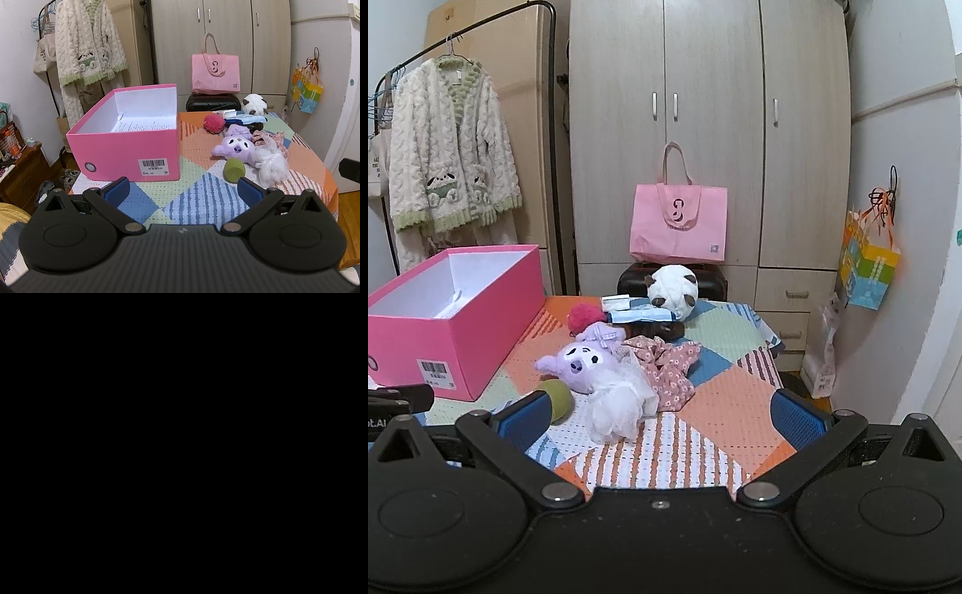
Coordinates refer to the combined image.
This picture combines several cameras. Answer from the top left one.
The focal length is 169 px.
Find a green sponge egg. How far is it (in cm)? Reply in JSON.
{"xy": [234, 169], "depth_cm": 27.9}
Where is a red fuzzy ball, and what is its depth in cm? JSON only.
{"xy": [214, 122], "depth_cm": 43.0}
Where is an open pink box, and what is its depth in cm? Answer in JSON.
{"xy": [125, 148], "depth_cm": 26.0}
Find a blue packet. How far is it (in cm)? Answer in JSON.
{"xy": [245, 119], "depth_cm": 38.7}
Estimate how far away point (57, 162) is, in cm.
124.3
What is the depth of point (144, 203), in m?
0.261
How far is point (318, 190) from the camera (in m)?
0.239
